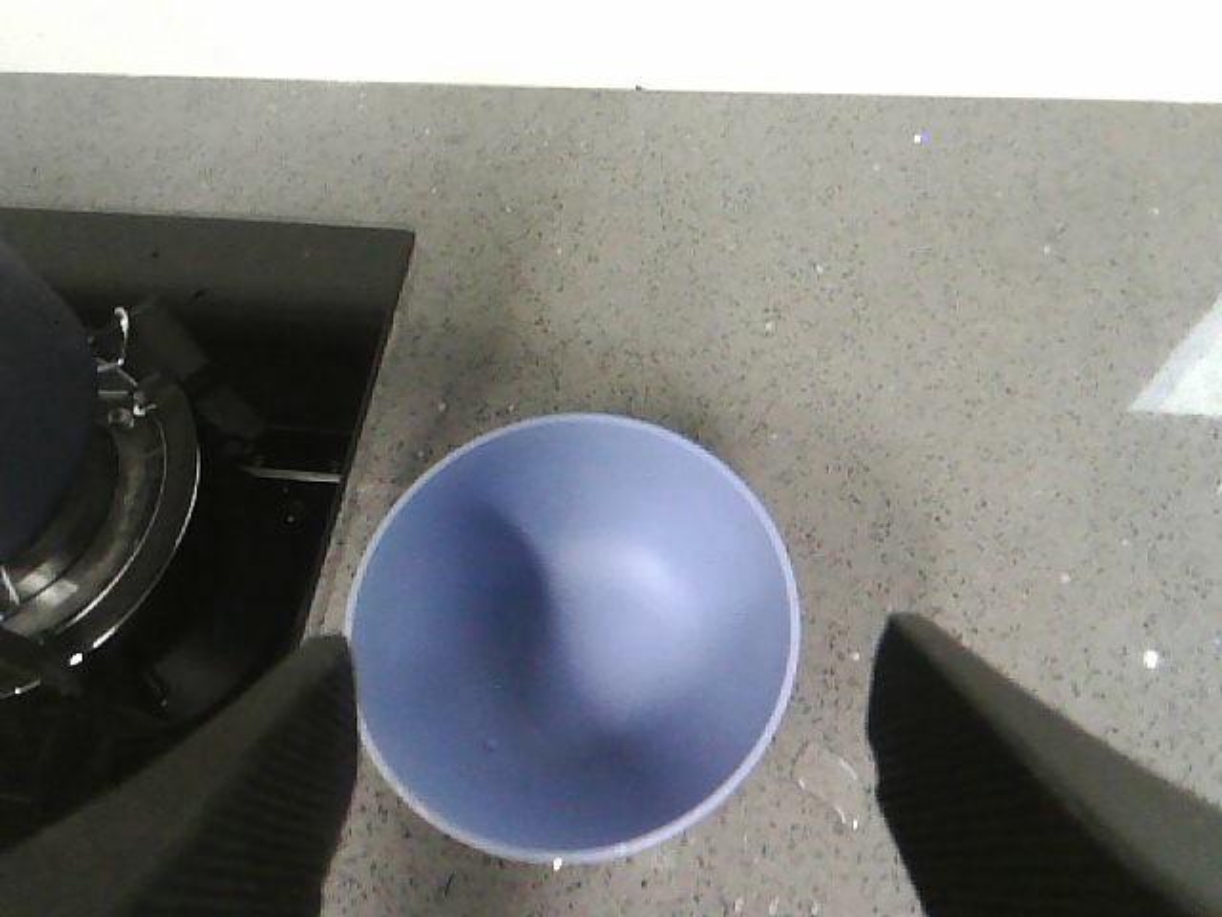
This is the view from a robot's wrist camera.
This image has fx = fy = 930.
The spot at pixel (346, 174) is 0.0 cm above the work surface.
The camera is 36.7 cm above the work surface.
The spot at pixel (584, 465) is 5.6 cm above the work surface.
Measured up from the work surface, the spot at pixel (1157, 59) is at 1.6 cm.
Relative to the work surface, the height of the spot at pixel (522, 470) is 5.6 cm.
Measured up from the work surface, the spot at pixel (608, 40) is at 2.8 cm.
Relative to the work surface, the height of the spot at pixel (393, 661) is 4.2 cm.
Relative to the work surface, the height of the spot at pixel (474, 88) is 0.0 cm.
